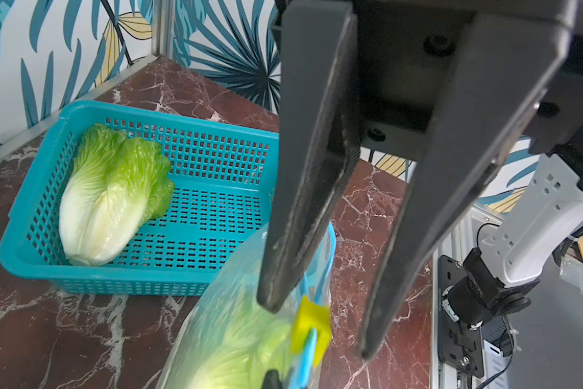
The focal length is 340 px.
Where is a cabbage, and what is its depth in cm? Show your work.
Position in the image: (121, 187)
Edge pixels: (66, 187), (158, 217)
Size in the image = √((158 - 66)² + (217 - 187)²) = 97 px
Actual size ≈ 12.6 cm
Distance from the camera = focal length × actual size / size in the image = 340 × 12.6 / 97 = 44.2 cm
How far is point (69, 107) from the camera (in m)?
0.479
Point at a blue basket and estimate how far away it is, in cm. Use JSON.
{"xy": [223, 157], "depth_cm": 57.4}
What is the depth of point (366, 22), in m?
0.101
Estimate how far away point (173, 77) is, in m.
0.783
